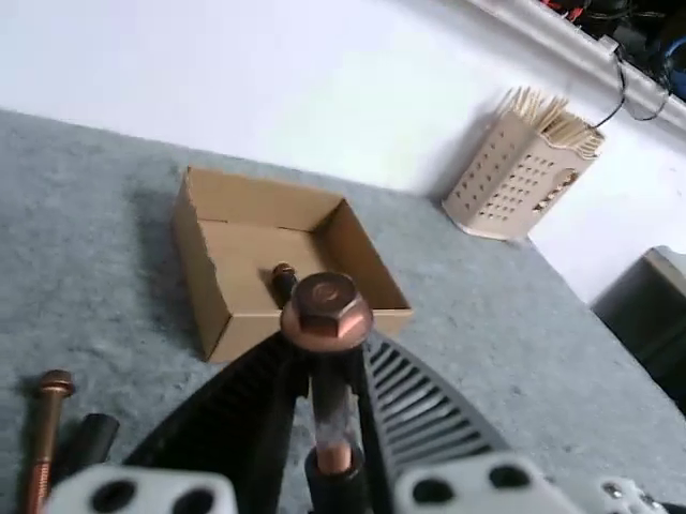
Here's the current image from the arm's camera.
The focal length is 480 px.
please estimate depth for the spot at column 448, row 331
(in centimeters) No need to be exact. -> It's roughly 46 centimeters from the lens.
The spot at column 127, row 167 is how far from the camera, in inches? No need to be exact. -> 16 inches, roughly.
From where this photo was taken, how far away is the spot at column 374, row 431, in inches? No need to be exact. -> About 4 inches from the camera.
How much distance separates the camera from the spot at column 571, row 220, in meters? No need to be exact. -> Depth: 0.83 meters.
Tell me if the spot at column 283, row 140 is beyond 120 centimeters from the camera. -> No
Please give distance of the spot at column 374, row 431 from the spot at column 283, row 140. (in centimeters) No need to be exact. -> About 47 centimeters.
